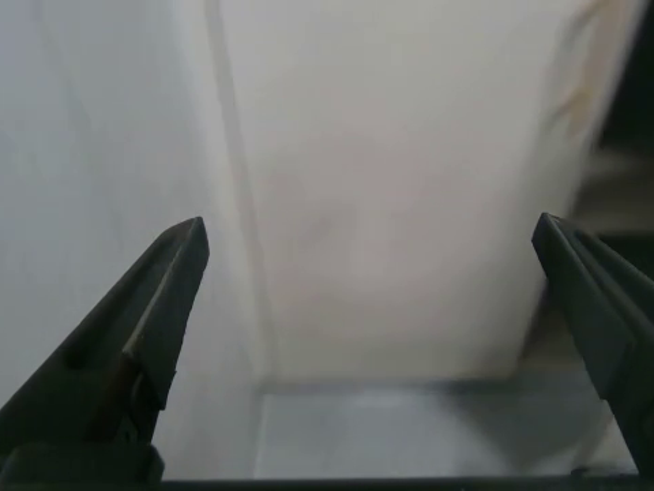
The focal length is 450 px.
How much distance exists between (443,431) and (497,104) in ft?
1.88

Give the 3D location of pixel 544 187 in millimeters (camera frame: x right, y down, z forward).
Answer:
(257, -69, 513)

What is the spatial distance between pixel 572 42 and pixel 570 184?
0.538 ft

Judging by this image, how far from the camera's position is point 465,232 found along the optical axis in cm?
55.2

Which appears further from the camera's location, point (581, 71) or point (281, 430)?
point (281, 430)

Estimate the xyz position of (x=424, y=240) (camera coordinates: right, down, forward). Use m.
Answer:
(0.124, -0.006, 0.559)

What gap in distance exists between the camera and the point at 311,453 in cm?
74.3

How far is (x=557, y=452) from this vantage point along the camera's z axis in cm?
73.6

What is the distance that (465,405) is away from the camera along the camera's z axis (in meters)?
0.80

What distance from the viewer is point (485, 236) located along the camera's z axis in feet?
1.83

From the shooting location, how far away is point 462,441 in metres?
0.76

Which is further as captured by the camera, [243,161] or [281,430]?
[281,430]

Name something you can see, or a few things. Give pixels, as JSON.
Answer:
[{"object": "pale cabinet panel", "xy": [382, 177]}]

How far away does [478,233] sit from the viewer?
55.4cm

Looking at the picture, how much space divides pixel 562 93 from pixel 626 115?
0.266 ft

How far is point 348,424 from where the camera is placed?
2.546ft

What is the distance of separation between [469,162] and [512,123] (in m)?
0.06
